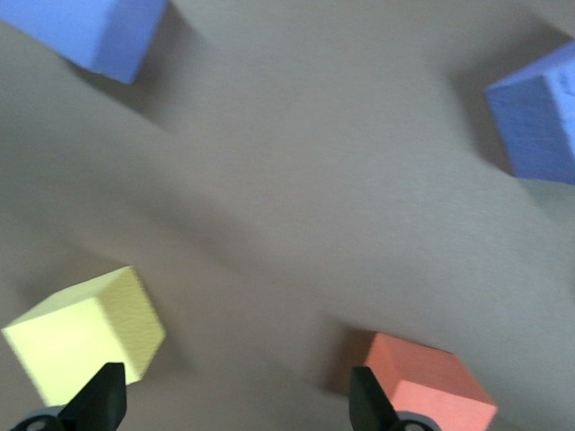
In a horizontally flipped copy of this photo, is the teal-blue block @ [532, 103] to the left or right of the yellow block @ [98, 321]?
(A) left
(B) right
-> A
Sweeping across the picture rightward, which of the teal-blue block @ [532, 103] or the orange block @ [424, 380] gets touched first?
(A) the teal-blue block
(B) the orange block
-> B
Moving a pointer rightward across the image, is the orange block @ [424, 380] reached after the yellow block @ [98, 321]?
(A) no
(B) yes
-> B
